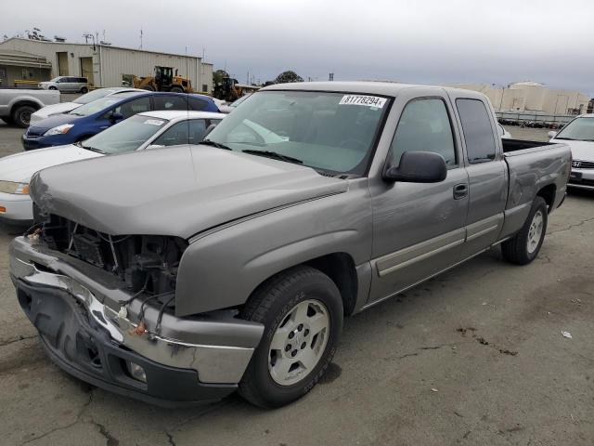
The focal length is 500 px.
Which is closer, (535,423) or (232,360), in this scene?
(232,360)

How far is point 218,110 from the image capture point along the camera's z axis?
10.4 metres

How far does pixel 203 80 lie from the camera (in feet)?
159

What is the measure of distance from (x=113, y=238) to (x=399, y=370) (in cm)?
203

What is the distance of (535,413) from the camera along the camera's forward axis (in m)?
2.96

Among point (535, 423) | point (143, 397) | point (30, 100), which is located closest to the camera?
point (143, 397)

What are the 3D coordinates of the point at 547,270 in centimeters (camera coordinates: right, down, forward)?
(280, 54, 556)

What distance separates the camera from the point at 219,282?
231 centimetres

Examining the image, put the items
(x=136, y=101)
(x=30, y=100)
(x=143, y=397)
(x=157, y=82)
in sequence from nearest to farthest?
1. (x=143, y=397)
2. (x=136, y=101)
3. (x=30, y=100)
4. (x=157, y=82)

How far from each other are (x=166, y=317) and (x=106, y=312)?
38 centimetres

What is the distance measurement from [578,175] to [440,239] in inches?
298

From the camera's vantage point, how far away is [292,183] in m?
2.87

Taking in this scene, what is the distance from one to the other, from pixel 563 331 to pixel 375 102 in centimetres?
247

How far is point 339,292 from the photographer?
3.02m

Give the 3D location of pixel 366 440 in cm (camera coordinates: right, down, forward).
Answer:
(37, 116, 264)

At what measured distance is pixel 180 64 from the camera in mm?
45844

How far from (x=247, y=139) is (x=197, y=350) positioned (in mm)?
1884

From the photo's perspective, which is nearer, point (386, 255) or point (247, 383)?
point (247, 383)

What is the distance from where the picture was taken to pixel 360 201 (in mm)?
3014

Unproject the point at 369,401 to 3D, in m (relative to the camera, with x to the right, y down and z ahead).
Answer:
(0.44, 1.07, 2.97)

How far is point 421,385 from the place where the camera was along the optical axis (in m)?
3.19

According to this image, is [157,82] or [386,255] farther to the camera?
[157,82]

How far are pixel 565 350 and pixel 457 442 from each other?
5.31 feet
